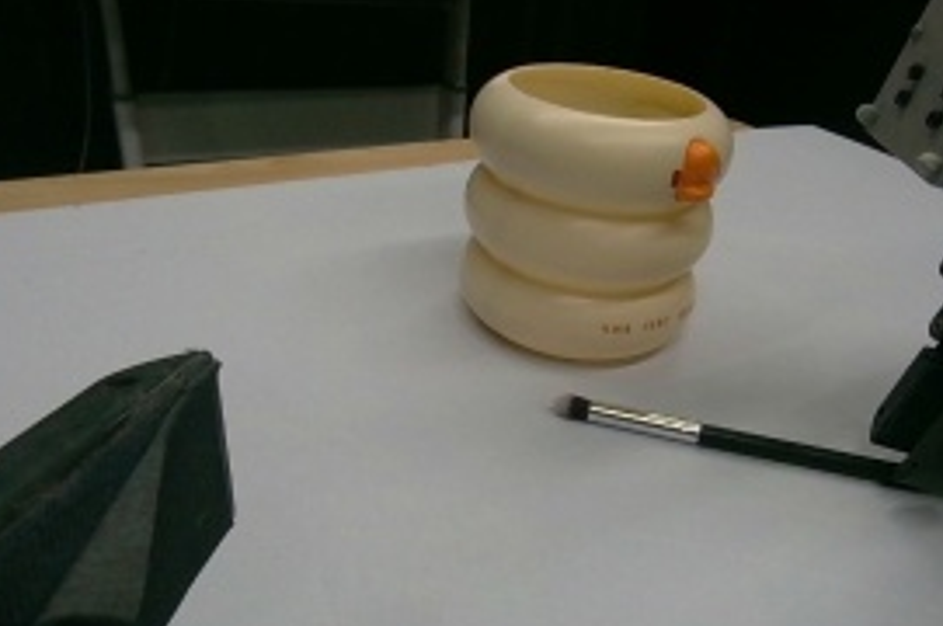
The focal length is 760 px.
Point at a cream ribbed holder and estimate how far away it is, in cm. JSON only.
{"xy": [600, 140], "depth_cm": 25.9}
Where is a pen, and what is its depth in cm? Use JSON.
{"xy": [652, 422], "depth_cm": 27.7}
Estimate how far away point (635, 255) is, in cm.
28.0
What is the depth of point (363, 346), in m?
0.305
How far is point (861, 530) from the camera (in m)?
0.246
